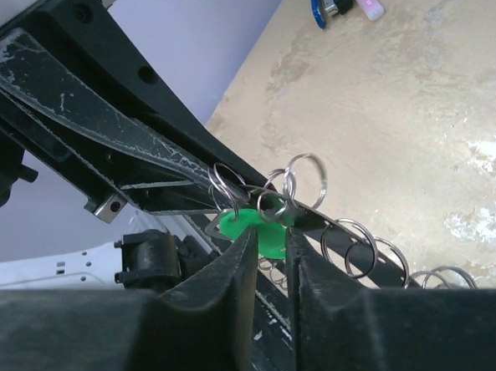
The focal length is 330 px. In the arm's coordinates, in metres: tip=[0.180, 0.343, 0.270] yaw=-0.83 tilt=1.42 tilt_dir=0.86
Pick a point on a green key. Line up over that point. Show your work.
Green key: at (272, 241)
Going straight down, the gripper lands at: (281, 240)
Offset right in the picture ≈ -0.006 m
Offset up in the picture ≈ 0.000 m
Picture right, in the arm's axes = (cos(yaw), sin(yaw)) = (cos(-0.83), sin(-0.83)) = (0.675, -0.738)
Picture up, in the arm's axes = (-sin(yaw), cos(yaw)) = (0.738, 0.675)
Move = offset right · picture right + offset up · picture up = -0.006 · (0.675, -0.738) + 0.000 · (0.738, 0.675) = (-0.004, 0.004) m
New position = tip + move = (0.180, 0.343) + (-0.004, 0.004) = (0.176, 0.347) m
Length of the move = √((-0.004)² + 0.004²) = 0.006 m
Lined up to begin with (within 0.02 m)? 0.006 < 0.02, so yes
